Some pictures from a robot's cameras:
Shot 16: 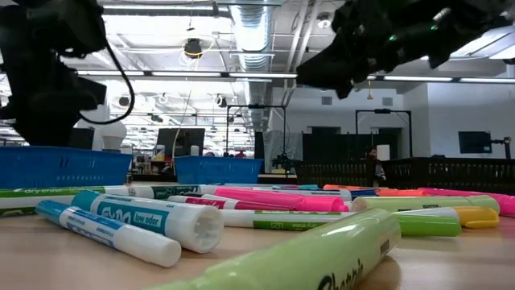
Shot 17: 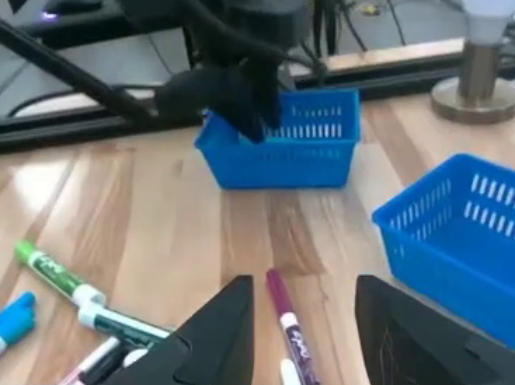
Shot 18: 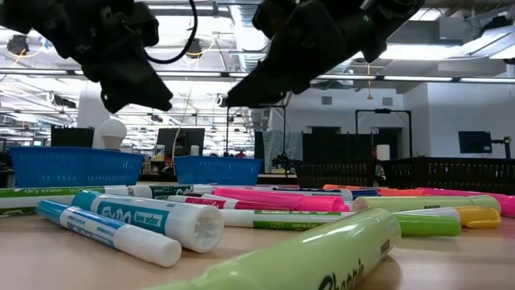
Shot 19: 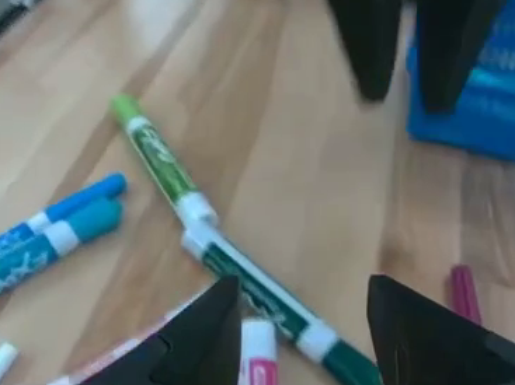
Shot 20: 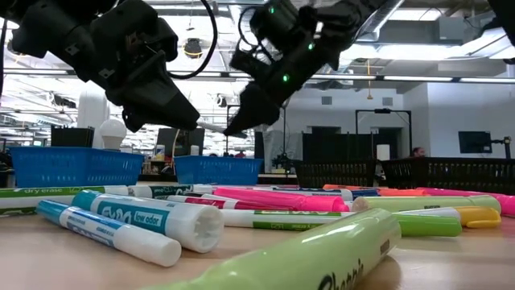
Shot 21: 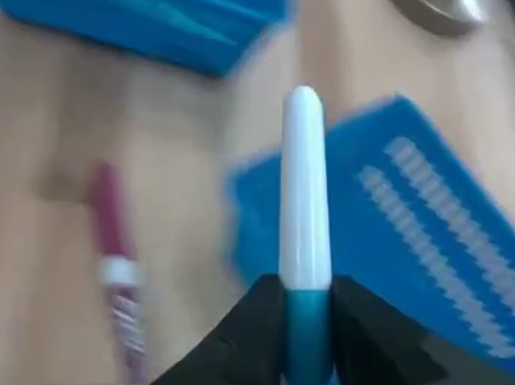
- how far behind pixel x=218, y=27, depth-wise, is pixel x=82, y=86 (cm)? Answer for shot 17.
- 20.1 centimeters
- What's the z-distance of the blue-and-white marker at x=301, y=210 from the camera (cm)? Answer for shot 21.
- 11.6 centimeters
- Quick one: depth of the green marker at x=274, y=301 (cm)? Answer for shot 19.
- 20.9 centimeters
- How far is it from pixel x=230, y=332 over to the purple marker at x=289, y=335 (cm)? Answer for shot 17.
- 23.6 centimeters
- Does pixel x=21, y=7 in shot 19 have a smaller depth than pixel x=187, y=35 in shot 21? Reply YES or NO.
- NO
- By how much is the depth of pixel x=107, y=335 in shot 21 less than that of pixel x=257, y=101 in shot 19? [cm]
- 14.4 centimeters
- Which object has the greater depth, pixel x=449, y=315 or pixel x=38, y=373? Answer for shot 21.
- pixel x=449, y=315
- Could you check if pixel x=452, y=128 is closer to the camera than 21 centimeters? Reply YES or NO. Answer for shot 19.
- NO
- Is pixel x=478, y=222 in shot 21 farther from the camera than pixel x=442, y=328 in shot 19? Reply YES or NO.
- YES
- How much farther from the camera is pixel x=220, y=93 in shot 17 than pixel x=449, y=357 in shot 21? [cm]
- 30.8 centimeters
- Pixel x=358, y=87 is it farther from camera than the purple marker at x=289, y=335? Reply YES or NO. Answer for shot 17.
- YES
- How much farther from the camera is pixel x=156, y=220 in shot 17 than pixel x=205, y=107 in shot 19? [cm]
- 11.5 centimeters
